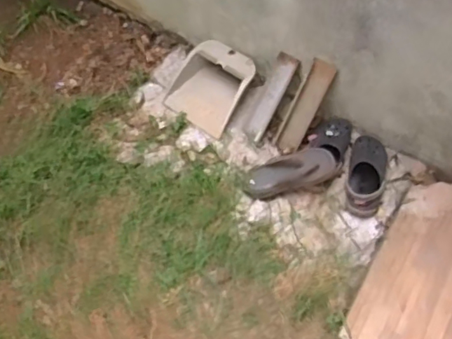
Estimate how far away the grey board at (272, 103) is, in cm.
158.0
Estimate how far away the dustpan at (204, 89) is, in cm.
164.6
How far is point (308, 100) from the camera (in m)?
1.519
